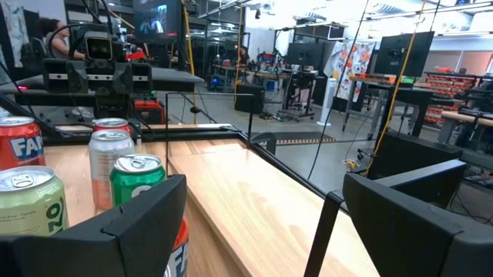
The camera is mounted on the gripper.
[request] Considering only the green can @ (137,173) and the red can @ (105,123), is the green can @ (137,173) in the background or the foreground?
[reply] The foreground.
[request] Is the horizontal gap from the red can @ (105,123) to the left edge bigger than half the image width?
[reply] No.
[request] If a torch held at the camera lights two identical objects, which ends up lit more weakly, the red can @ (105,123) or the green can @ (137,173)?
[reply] The red can.
